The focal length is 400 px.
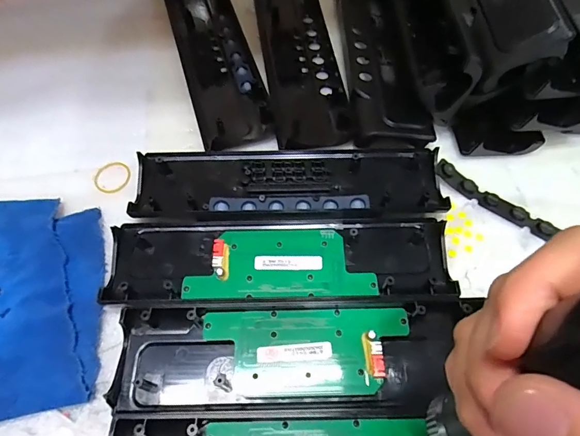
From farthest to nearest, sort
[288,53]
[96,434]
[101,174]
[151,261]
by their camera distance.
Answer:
1. [288,53]
2. [101,174]
3. [151,261]
4. [96,434]

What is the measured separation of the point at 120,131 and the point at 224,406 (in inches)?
9.89

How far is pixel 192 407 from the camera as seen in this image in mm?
253

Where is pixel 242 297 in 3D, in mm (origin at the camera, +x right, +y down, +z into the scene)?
(-34, 56, 283)

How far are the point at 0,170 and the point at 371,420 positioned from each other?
0.356 metres

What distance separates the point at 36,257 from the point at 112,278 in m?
0.060

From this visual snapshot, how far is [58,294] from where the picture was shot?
0.937ft

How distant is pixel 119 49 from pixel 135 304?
10.68 inches

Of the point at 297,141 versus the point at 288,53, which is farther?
the point at 288,53

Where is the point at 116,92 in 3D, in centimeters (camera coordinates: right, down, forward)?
(-16.7, -12.1, 38.5)

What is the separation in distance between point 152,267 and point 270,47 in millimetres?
252

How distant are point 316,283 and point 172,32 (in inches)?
12.38

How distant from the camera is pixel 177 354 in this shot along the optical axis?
273 mm

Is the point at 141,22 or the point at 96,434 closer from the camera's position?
the point at 96,434

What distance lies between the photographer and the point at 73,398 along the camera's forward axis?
0.257 m

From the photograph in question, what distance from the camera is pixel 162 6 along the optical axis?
44.4cm

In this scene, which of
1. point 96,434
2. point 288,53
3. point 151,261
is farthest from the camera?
point 288,53

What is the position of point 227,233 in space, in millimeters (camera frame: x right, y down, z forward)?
(-48, 12, 305)

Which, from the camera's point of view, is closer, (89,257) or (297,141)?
(89,257)

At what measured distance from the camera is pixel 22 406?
25.5 centimetres

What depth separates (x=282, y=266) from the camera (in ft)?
0.968

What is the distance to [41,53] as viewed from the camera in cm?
39.9

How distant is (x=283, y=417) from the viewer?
249 mm
